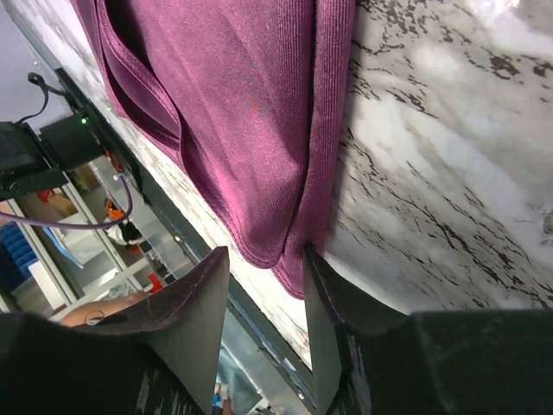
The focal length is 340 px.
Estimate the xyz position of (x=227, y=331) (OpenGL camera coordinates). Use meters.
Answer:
(-0.094, -0.225, -0.623)

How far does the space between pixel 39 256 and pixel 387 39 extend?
2.440 metres

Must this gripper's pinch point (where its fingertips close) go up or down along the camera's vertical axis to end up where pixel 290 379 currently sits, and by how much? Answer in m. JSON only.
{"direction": "down", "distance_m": 0.177}

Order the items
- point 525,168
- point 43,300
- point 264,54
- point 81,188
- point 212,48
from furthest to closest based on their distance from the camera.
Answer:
point 81,188, point 43,300, point 212,48, point 264,54, point 525,168

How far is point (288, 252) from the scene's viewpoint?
14.9 cm

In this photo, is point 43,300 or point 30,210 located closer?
point 43,300

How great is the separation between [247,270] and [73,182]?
2622mm

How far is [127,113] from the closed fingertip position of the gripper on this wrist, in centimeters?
12.0

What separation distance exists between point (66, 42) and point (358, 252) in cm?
37.0

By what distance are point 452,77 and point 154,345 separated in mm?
77

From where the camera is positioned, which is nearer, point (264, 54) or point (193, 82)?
point (264, 54)

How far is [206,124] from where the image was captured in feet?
0.544

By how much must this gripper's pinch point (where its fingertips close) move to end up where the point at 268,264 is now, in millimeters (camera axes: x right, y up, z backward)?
(1, -6, -9)

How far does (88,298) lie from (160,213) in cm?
195.9

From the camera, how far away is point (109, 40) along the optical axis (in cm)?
16.3

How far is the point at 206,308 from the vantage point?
0.101 m

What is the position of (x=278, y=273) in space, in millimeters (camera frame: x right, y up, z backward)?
(0, -32, -168)

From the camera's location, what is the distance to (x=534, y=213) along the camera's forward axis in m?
0.070

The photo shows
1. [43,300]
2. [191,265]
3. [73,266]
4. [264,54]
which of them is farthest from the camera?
[73,266]

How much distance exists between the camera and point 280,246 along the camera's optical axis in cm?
14.9

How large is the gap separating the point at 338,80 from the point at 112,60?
0.142m

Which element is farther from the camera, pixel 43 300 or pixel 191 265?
pixel 43 300

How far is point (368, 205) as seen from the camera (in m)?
0.112

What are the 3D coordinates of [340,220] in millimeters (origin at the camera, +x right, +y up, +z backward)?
(23, -4, -130)

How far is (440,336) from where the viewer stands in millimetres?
32

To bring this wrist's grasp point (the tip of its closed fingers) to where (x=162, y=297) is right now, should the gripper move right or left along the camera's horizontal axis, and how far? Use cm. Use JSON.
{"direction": "left", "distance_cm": 2.5}

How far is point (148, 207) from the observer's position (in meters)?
0.536
